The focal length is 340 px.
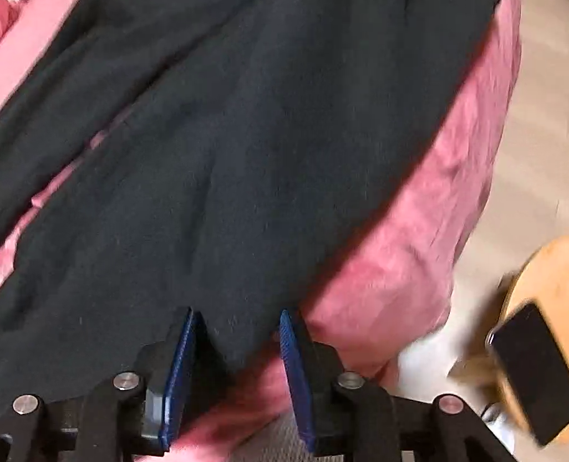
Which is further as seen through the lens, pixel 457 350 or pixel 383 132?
pixel 457 350

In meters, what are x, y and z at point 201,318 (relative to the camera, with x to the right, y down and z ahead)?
(-0.030, 0.033, 0.122)

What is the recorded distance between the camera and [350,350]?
0.125 metres

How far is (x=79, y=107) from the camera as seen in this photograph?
8.65 inches

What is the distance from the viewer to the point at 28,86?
0.242 metres

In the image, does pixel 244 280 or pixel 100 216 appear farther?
pixel 100 216

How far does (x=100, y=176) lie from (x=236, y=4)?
0.167 meters

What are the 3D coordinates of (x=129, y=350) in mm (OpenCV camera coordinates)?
(-70, 57, 141)

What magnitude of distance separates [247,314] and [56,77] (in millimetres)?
288

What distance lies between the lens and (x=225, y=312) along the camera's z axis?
120mm

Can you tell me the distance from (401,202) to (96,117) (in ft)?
0.697

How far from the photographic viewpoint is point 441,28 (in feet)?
0.511

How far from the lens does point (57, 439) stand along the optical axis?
5.6 cm

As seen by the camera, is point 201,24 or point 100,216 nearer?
point 100,216

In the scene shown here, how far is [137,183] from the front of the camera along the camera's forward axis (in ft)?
0.581

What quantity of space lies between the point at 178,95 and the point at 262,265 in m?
0.128

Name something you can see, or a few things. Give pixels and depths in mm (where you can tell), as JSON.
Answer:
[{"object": "phone", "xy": [536, 370]}, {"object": "pants", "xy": [234, 103]}, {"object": "bed", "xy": [383, 257], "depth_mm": 127}]

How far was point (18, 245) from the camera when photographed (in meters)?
0.190
